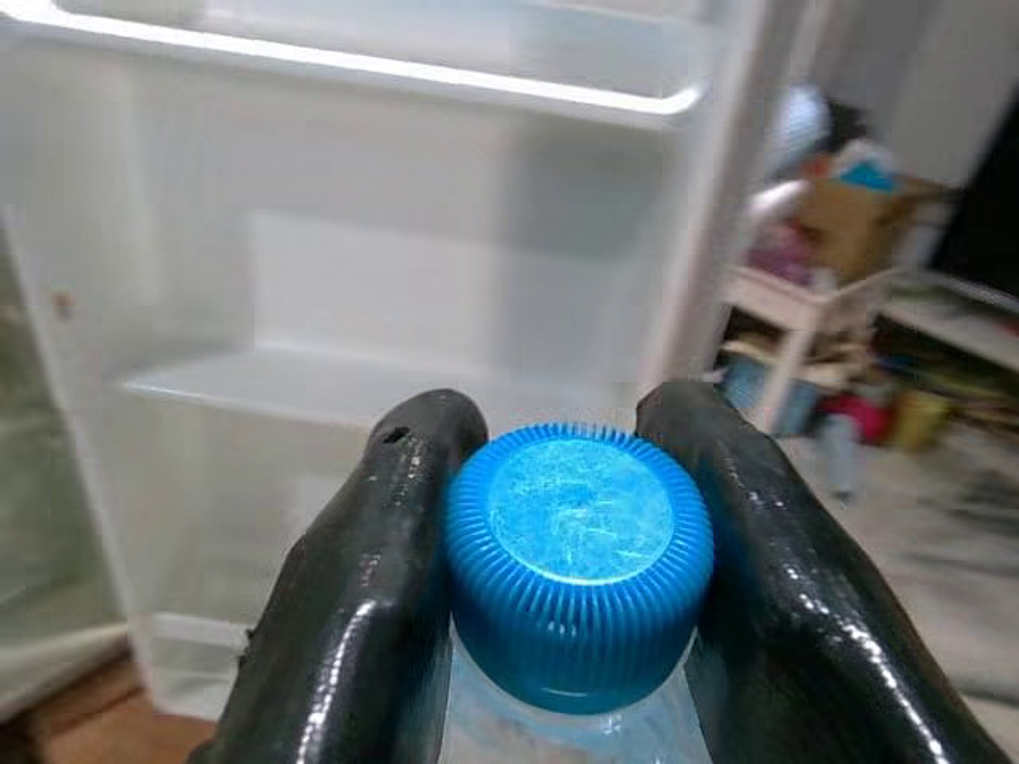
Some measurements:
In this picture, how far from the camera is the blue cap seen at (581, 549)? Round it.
~3 in
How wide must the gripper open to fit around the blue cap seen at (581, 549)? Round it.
~1 in
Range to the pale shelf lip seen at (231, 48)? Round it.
~12 in
